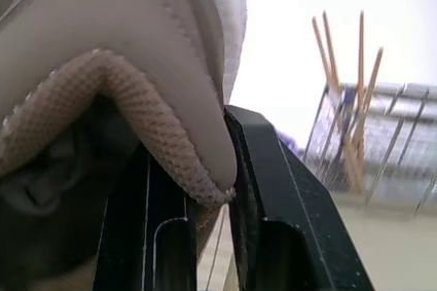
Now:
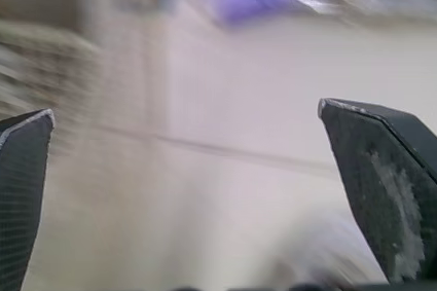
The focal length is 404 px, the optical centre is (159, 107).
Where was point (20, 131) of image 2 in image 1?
on the gripper
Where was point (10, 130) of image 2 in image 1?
on the gripper
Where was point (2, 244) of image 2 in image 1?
on the gripper
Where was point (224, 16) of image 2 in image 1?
hidden
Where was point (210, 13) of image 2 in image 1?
hidden
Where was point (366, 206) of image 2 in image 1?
on the gripper
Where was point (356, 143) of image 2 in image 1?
on the gripper
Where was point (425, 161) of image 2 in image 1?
on the gripper
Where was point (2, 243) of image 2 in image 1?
on the gripper
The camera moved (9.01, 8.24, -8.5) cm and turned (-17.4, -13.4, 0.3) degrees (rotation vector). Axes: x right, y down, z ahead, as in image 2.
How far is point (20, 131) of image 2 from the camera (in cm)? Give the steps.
Match in image 1: it moves with the camera, so can't triangulate
Depth by eye ≈ 8.3 cm
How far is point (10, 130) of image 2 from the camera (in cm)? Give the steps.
Match in image 1: it moves with the camera, so can't triangulate
Depth by eye ≈ 8.0 cm
